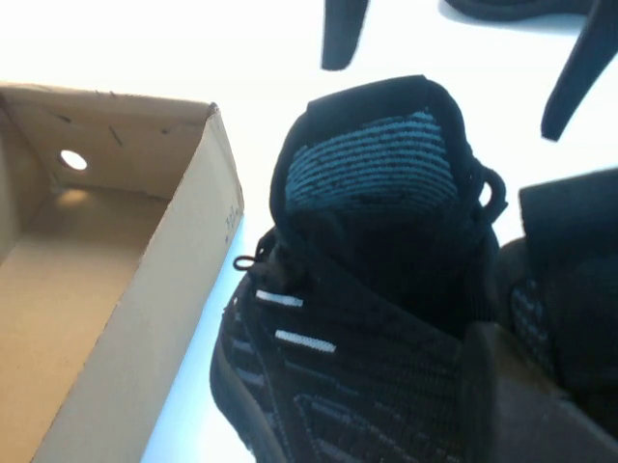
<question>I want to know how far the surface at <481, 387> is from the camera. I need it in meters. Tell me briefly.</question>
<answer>The camera sees the surface at <481, 387> at a depth of 0.093 m.</answer>
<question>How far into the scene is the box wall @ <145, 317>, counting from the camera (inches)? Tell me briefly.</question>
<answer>In this image, the depth of the box wall @ <145, 317> is roughly 15.2 in.</answer>
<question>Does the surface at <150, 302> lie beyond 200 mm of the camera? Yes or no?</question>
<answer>Yes</answer>
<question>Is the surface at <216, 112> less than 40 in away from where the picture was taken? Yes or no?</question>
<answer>Yes</answer>
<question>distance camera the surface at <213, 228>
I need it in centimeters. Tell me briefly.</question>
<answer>Relative to the camera, the surface at <213, 228> sits at a depth of 48.2 cm.</answer>
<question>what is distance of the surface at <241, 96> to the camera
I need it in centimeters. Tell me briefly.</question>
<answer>The estimated depth of the surface at <241, 96> from the camera is 65.6 cm.</answer>
